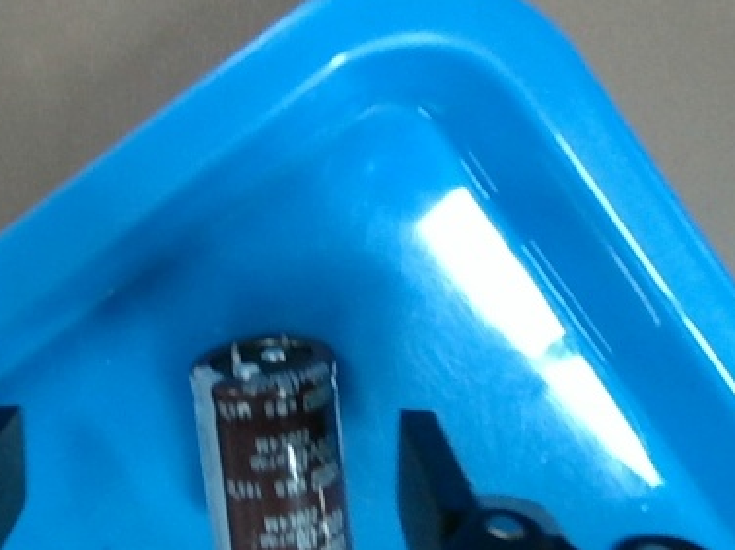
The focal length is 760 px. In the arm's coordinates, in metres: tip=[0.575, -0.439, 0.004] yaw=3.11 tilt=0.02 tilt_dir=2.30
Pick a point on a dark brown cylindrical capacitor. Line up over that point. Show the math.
Dark brown cylindrical capacitor: at (265, 391)
Going straight down, the gripper lands at: (209, 460)
Gap right in the image ≈ 0.012 m
Gap up in the image ≈ 0.022 m
Image right, in the arm's axes = (cos(yaw), sin(yaw)) = (cos(3.11), sin(3.11)) = (-1.000, 0.032)
Image up, in the arm's axes = (-sin(yaw), cos(yaw)) = (-0.032, -1.000)
Move = gap right × image right + gap up × image up = 0.012 × (-1.000, 0.032) + 0.022 × (-0.032, -1.000) = (-0.013, -0.022) m
Target = tip + move = (0.575, -0.439) + (-0.013, -0.022) = (0.562, -0.461) m
Length of the move = √((-0.013)² + (-0.022)²) = 0.026 m
Already lined up (within 0.02 m)? 0.026 ≥ 0.02, so no
